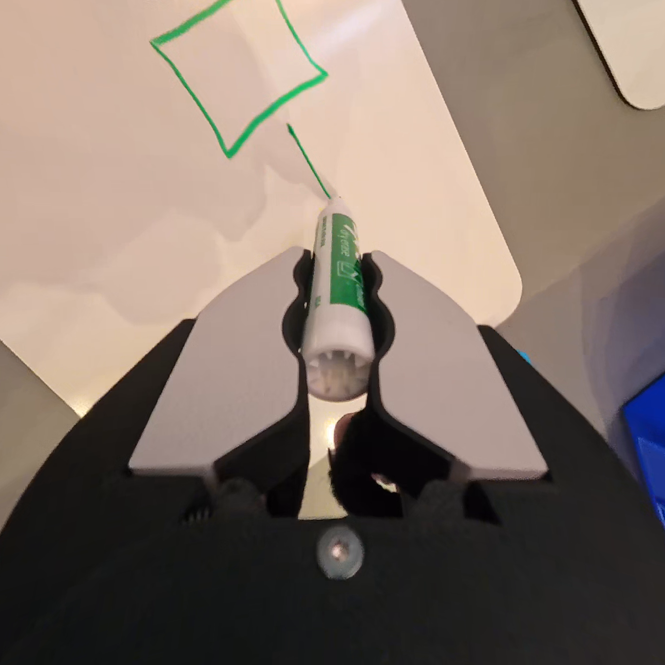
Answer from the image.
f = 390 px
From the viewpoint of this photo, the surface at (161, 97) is 0.152 metres away.
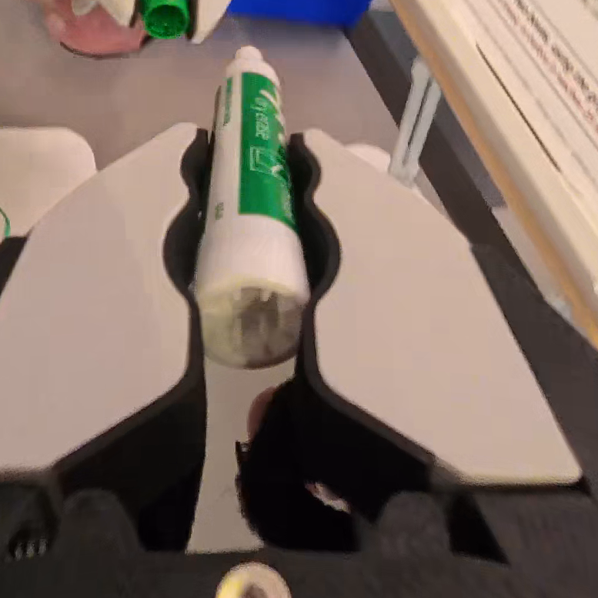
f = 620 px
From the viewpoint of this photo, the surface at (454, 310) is 0.087 metres away.
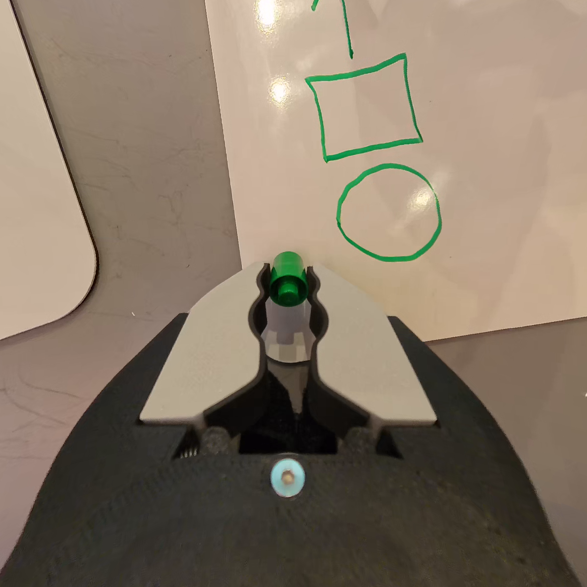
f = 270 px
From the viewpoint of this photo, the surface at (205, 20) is 0.150 metres away.
